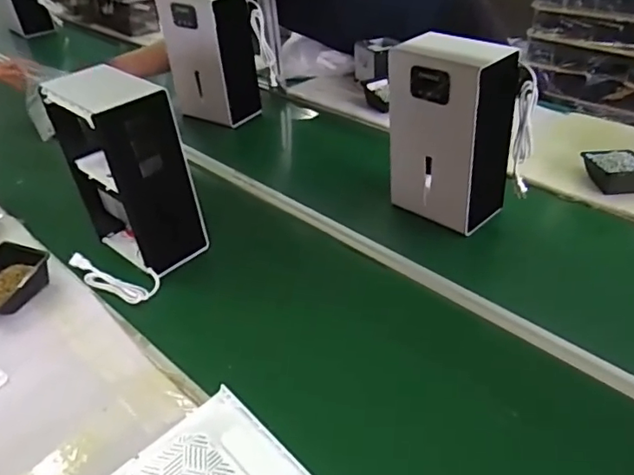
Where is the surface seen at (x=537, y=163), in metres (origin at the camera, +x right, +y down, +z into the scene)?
(0.508, -0.171, 1.240)

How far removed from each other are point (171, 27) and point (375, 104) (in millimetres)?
609

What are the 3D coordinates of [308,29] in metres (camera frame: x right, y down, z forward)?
(-0.029, -0.756, 2.014)

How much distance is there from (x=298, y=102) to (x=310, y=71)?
0.396 feet

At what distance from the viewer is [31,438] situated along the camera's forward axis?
2.744ft

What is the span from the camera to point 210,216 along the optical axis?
3.791ft

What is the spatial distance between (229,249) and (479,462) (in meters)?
0.620

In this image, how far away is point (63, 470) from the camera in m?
0.784

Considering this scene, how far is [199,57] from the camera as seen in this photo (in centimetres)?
157.7

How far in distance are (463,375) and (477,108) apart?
1.512 ft

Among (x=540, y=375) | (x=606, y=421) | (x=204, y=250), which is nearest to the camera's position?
(x=606, y=421)

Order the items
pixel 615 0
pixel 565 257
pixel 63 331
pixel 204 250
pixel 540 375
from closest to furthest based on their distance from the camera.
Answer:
pixel 540 375
pixel 63 331
pixel 204 250
pixel 565 257
pixel 615 0

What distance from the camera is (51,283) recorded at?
1.085 meters

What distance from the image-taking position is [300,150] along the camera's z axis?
6.222 ft

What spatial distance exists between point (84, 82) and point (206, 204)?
12.34 inches

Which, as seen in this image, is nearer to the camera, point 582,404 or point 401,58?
point 582,404

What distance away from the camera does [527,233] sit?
133.9cm

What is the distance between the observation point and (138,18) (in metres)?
2.583

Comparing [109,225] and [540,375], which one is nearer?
[540,375]

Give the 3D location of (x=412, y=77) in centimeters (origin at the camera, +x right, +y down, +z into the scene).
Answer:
(17.9, -29.9, 102.4)

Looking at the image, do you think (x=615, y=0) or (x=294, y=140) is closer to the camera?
(x=294, y=140)

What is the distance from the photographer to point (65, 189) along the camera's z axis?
4.777 ft

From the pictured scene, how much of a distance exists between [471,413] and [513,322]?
8.47 inches
